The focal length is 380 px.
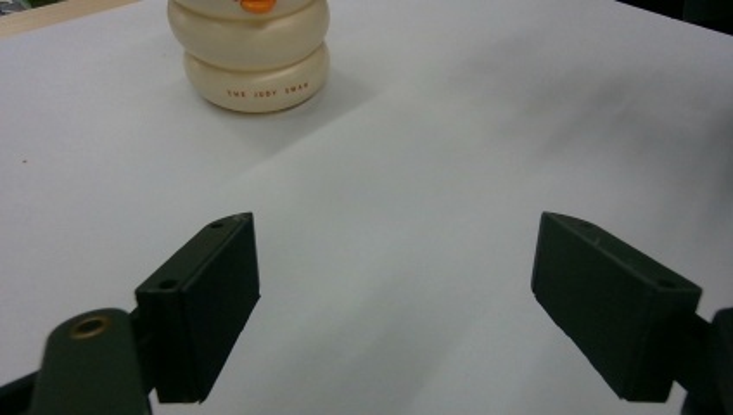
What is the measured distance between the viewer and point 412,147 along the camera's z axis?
25.4cm

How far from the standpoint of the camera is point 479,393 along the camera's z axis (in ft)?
0.521

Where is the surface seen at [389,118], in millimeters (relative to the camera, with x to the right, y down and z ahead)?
(17, -65, 272)

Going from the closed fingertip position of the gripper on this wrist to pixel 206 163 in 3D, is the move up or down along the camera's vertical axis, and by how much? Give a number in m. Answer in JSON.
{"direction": "up", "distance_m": 0.035}

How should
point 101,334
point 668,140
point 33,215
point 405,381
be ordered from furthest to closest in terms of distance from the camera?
point 668,140
point 33,215
point 405,381
point 101,334

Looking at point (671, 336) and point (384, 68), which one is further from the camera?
point (384, 68)

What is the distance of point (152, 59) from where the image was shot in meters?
0.298

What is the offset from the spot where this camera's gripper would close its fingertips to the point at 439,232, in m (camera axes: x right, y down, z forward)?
(0.032, 0.006, 0.098)

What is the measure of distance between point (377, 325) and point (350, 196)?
0.080 m

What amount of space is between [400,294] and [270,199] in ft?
0.302

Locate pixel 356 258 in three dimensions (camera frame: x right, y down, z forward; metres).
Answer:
(-0.005, 0.026, 0.196)

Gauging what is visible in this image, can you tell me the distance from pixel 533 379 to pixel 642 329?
11.4 cm

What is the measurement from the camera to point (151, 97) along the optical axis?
268 millimetres

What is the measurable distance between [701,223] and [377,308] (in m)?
0.211

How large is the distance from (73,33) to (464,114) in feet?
1.087

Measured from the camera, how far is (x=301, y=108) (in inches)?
10.71

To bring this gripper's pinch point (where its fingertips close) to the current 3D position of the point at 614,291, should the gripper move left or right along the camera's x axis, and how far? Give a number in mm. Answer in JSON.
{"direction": "right", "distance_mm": 39}

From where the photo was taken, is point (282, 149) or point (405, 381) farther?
point (282, 149)

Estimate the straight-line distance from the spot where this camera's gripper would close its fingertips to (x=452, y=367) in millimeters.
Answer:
86

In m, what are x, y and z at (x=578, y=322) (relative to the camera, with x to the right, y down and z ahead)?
(0.047, 0.025, 0.083)

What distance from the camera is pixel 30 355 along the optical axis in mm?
154

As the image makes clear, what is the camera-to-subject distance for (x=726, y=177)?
259 mm

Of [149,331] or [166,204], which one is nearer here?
[149,331]

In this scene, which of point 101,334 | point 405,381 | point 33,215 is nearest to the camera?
point 101,334

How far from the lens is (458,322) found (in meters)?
0.178

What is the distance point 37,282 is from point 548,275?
0.216 meters

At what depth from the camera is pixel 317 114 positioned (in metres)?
0.269
